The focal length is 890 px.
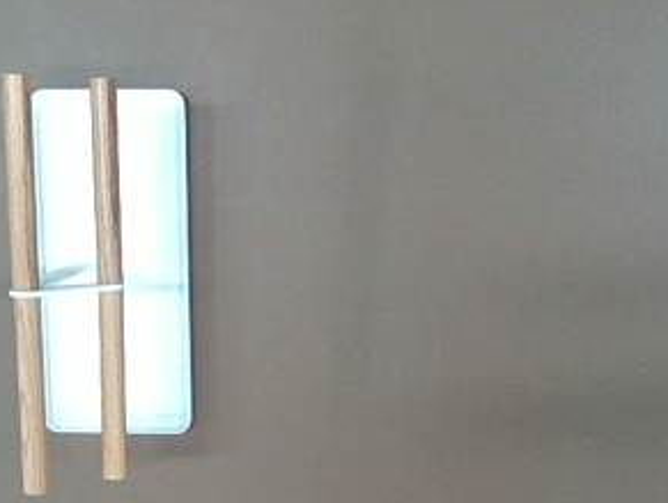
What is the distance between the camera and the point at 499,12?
0.618 m

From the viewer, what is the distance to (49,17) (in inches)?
24.38

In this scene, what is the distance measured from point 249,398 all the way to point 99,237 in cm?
17.1

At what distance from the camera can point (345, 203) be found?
0.627 meters

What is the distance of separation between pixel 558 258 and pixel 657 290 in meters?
0.074

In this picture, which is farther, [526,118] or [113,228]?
[526,118]

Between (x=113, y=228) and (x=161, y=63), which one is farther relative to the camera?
(x=161, y=63)

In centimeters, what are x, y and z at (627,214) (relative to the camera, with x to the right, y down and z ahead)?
(20.5, -2.5, 62.7)

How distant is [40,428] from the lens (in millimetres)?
520

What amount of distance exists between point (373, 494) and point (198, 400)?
0.145 meters

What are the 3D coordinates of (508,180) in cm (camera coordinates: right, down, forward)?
(12.1, -4.8, 62.5)

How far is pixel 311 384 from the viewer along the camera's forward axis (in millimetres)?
636

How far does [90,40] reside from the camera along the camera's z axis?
62.0 centimetres

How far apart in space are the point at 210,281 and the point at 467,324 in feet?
0.607

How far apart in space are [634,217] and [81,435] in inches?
16.73

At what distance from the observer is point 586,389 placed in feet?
2.084

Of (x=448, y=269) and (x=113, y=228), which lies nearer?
(x=113, y=228)

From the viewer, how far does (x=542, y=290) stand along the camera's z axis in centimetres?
63.1

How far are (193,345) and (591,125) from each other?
317 millimetres

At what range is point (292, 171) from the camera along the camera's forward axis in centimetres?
62.6

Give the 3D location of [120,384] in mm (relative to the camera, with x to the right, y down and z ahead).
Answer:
(-136, 85, 560)
